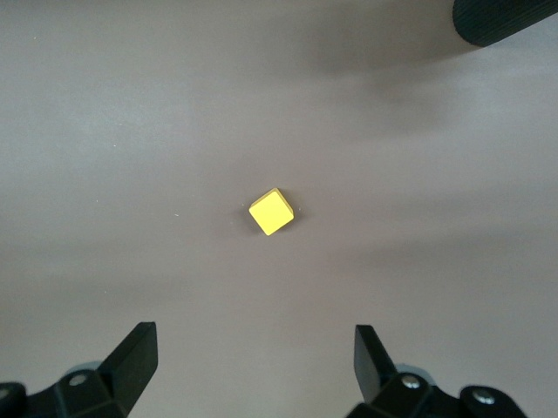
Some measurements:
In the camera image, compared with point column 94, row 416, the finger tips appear higher.
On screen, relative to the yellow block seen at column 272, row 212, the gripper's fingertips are lower.
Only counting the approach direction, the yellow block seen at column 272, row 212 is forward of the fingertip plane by 331 millimeters.
